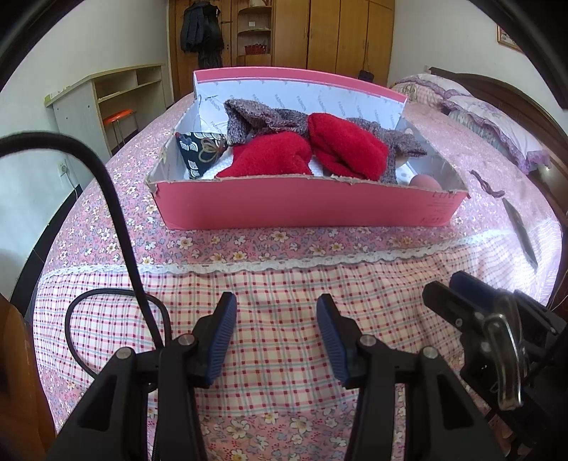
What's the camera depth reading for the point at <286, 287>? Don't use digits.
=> Six inches
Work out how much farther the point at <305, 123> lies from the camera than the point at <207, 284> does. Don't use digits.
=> Four inches
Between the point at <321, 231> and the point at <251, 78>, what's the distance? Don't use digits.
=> Eight inches
